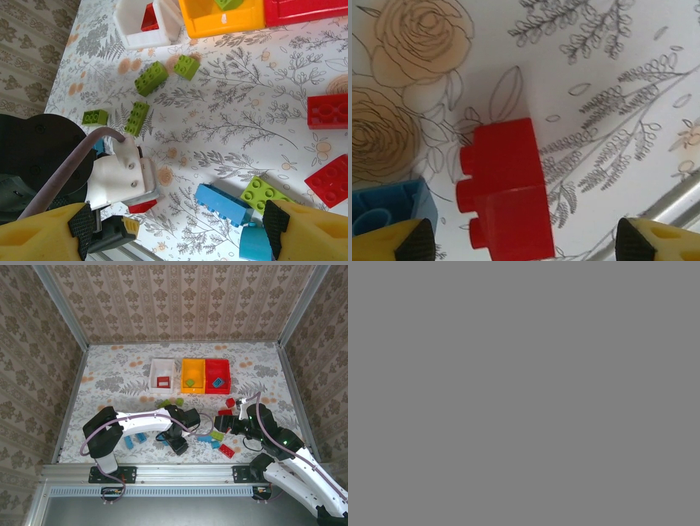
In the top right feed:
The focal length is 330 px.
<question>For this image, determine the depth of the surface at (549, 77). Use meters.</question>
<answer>approximately 0.102 m</answer>
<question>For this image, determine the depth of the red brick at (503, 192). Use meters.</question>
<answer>approximately 0.085 m</answer>
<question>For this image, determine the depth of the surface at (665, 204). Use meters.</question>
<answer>approximately 0.140 m</answer>
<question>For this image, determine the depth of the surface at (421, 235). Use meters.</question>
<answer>approximately 0.085 m</answer>
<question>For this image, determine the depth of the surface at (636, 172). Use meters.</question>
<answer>approximately 0.128 m</answer>
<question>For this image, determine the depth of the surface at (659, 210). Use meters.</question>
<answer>approximately 0.142 m</answer>
